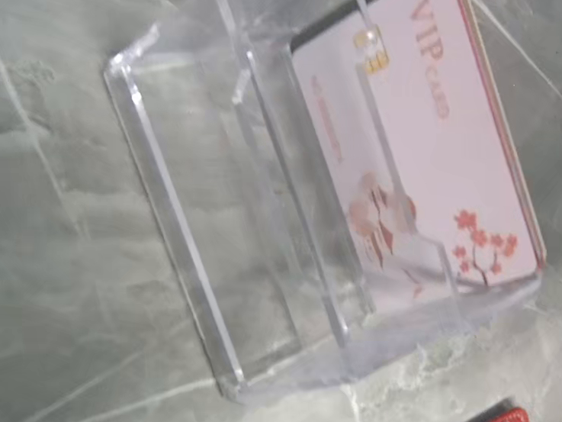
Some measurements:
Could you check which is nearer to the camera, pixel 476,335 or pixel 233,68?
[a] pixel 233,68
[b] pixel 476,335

[a] pixel 233,68

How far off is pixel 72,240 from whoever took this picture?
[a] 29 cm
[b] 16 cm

[b] 16 cm

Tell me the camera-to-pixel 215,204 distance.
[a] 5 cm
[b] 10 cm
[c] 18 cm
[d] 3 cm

[c] 18 cm

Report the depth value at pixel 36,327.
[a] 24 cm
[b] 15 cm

[b] 15 cm

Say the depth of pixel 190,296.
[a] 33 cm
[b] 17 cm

[b] 17 cm

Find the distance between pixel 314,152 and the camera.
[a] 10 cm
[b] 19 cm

[b] 19 cm

